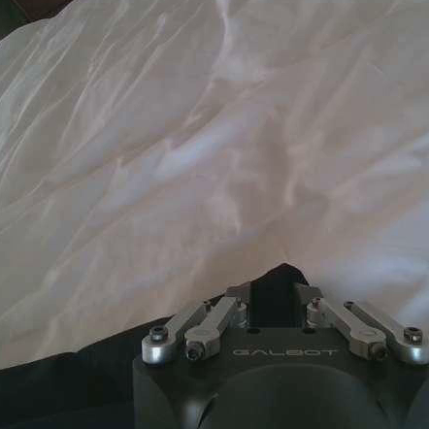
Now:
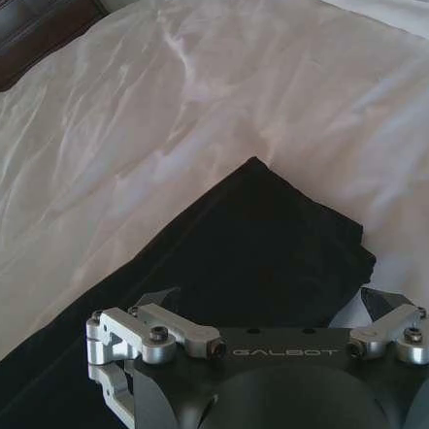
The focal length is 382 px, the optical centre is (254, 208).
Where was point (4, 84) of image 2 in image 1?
[55, 8]
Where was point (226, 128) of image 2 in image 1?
[250, 130]
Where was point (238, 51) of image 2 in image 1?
[287, 26]
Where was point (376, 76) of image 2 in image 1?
out of view
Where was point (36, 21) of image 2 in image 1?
out of view
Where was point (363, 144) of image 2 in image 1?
[415, 207]
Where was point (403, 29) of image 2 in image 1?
out of view
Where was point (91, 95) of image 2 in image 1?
[122, 45]
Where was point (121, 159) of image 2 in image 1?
[130, 137]
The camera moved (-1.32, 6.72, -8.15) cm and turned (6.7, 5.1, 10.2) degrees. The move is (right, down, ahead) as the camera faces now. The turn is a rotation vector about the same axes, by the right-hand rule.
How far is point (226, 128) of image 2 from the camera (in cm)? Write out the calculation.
In image 1: (250, 130)
Lens distortion: small
With the camera's turn undone = (250, 130) rotated by (-6.7, -5.1, -10.2) degrees = (207, 180)
Parallax in y = 180 - 128 = 52 px
Pixels from centre = 180 - 208 = -28 px
Depth = (focal length * move down - pixels from centre * move ahead) / parallax = (382 * 6.72 - (-28) * (-8.15)) / 52 = (2567.04 - 228.2) / 52 = 2338.84 / 52 = 45.0 cm
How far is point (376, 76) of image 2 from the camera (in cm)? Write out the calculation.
In image 1: out of view, so can't triangulate
Depth ~ 37.2 cm
